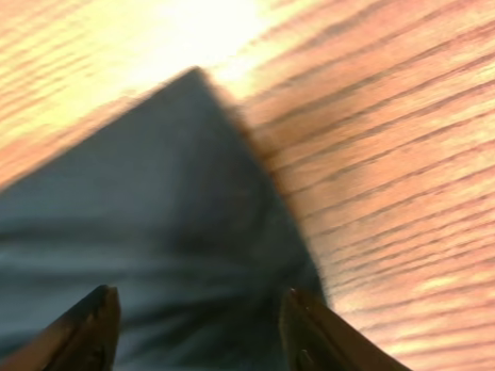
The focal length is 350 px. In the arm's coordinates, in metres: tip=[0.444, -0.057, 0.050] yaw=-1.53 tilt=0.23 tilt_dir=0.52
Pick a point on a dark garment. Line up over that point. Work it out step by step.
Dark garment: pixel (149, 215)
Where the gripper would land: (213, 230)
Offset right in the image ≈ -0.029 m
Offset up in the image ≈ 0.005 m
Image right, in the arm's axes = (cos(yaw), sin(yaw)) = (cos(-1.53), sin(-1.53)) = (0.041, -0.999)
Image up, in the arm's axes = (-sin(yaw), cos(yaw)) = (0.999, 0.041)
Move = offset right · image right + offset up · image up = -0.029 · (0.041, -0.999) + 0.005 · (0.999, 0.041) = (0.004, 0.029) m
Target = tip + move = (0.444, -0.057) + (0.004, 0.029) = (0.448, -0.028) m
Distance to move = √(0.004² + 0.029²) = 0.029 m
Lined up before the move (within 0.02 m)? 0.029 ≥ 0.02, so no
